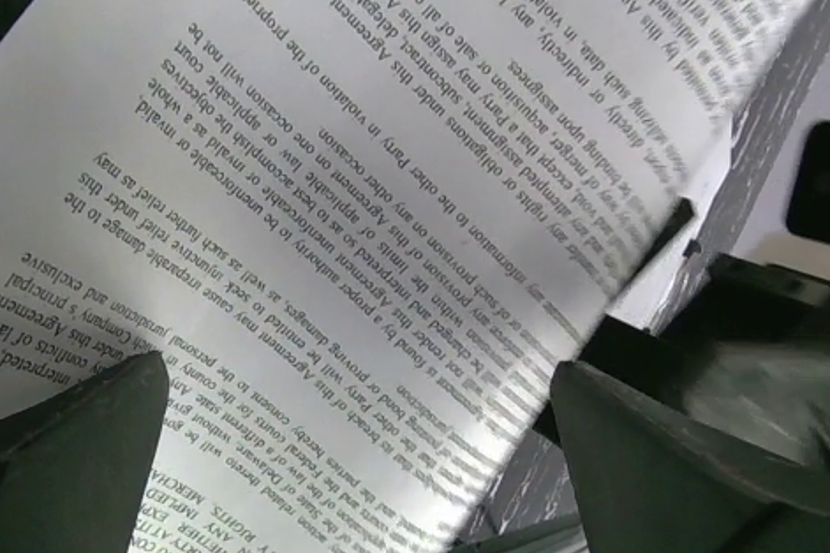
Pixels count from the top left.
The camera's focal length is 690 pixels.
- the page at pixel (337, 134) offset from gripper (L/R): Left 0.4 cm
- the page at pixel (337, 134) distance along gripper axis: 3.7 cm
